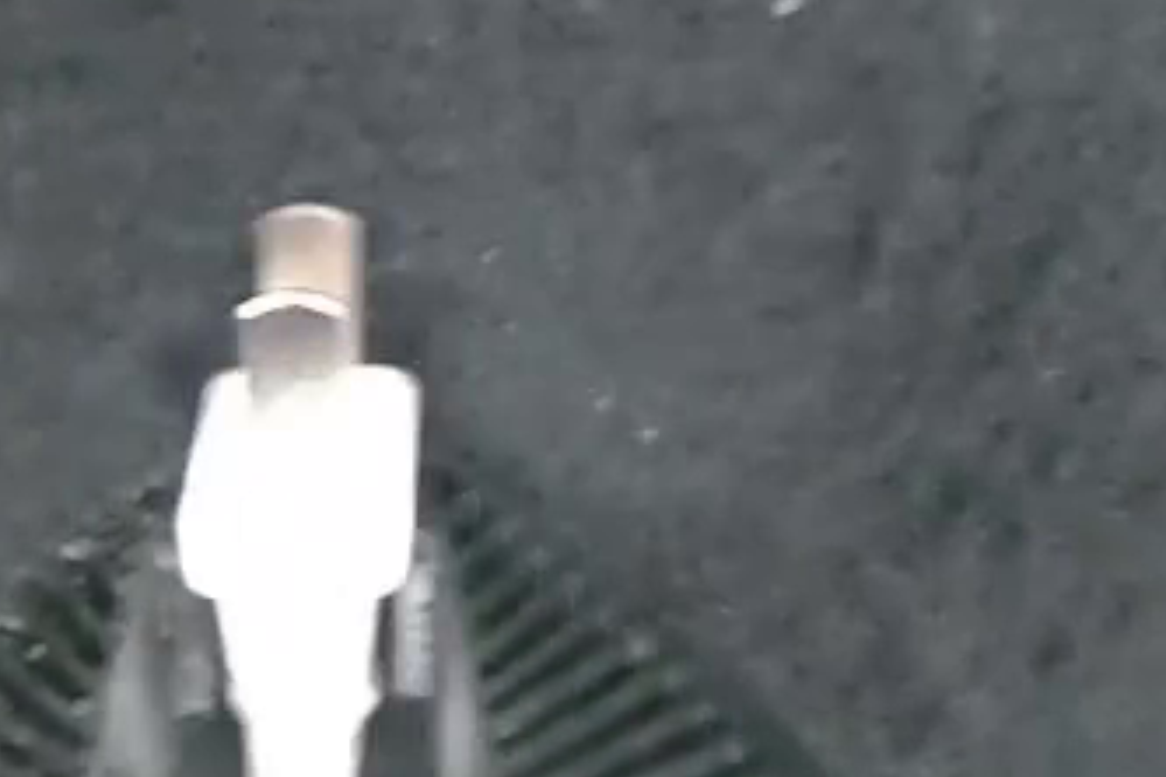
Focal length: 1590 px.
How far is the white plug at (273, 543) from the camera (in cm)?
11.6
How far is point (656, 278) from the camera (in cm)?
11.9
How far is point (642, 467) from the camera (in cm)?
12.5
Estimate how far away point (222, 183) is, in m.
0.114
